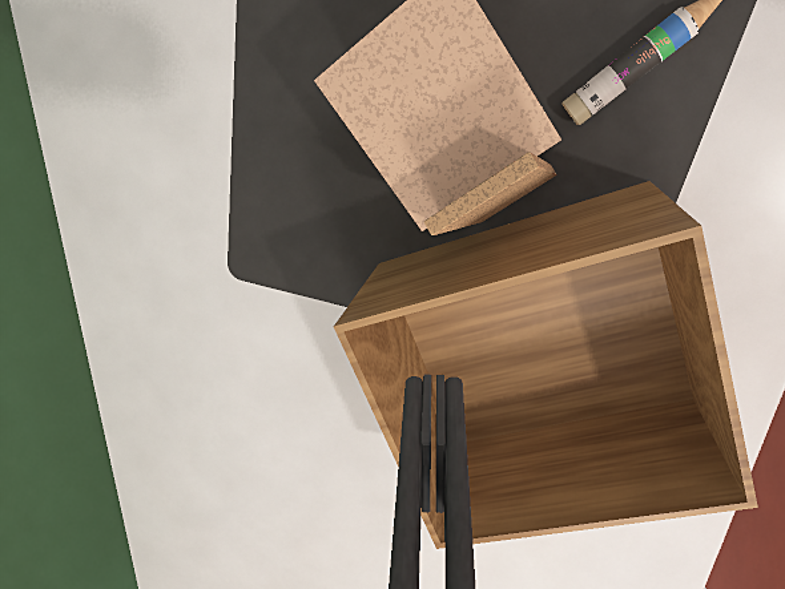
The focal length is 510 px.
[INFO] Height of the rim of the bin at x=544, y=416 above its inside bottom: 99 mm
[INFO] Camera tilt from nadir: 27°
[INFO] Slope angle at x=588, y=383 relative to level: 0°
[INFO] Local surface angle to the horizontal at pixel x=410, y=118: 0°
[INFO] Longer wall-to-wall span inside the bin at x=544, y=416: 184 mm
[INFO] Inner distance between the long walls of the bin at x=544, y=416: 162 mm
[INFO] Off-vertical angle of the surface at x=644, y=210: 0°
